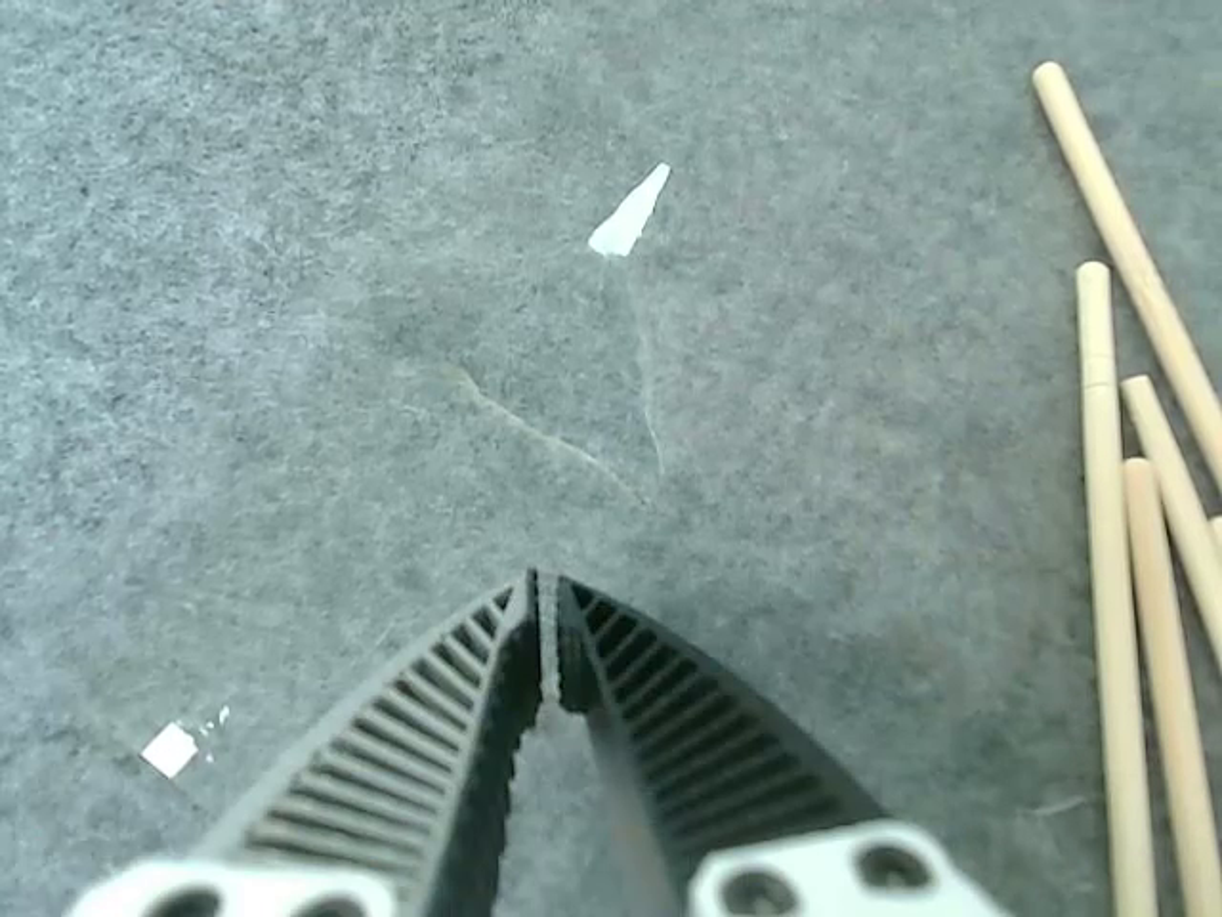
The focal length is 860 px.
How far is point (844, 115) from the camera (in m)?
0.184
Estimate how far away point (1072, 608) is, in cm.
15.4
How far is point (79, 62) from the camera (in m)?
0.196
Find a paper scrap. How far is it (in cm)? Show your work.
Pixel: (631, 213)
Endpoints: (600, 254), (665, 184)
Apparent size = sqrt((665 - 600)^2 + (254 - 184)^2) = 96 px
Physical size: about 2.1 cm
Distance from the camera = focal length * physical size / apparent size = 860 * 2.1 / 96 = 18.8 cm
